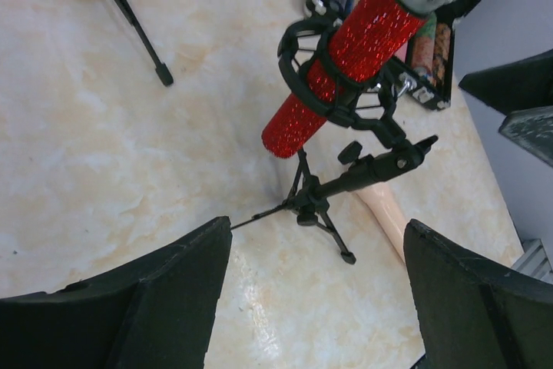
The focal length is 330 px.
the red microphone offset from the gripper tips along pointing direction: 11.5 centimeters
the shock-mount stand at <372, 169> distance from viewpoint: 25.4 centimeters
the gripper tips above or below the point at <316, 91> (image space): below
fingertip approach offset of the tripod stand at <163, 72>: 22.1 centimeters
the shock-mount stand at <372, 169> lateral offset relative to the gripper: 4.5 centimeters to the right
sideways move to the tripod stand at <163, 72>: 15.4 centimeters to the left
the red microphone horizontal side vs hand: right
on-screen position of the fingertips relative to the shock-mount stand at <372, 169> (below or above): below
